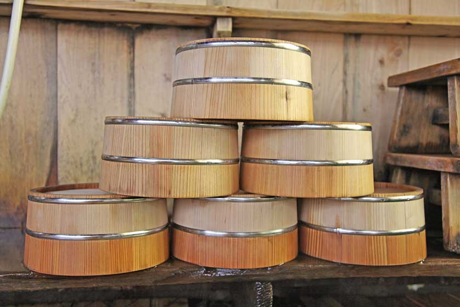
Check the length of the wooden bucket near (93, 232). (in mm)

232 millimeters.

What is the depth value of the stack of wooden buckets near (230, 180) in mm?

1134 millimeters.

Longest visible extent of the shiny metal ring near (95, 235) in mm?

232 millimeters.

